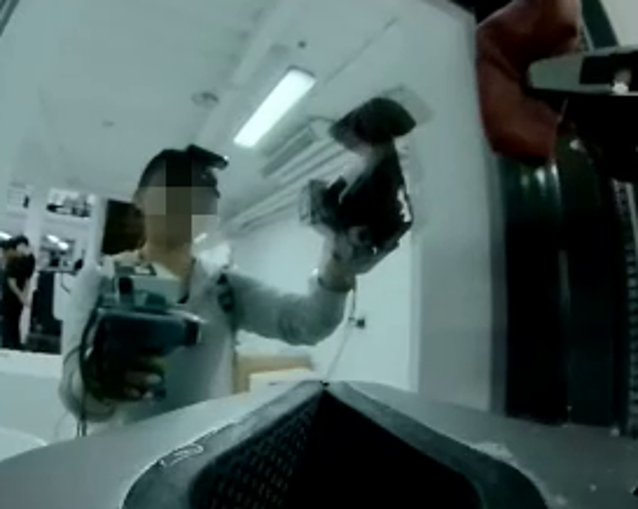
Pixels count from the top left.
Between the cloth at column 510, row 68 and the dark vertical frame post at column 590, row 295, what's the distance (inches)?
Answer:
About 12.2 in
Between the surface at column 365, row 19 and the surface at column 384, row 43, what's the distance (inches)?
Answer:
About 8.7 in
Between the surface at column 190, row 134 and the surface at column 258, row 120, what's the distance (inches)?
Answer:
About 39.3 in
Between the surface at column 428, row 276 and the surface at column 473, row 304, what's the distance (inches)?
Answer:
About 5.4 in
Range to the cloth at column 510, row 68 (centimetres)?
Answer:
About 23.4 cm
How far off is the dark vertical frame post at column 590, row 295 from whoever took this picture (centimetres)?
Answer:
About 38.0 cm
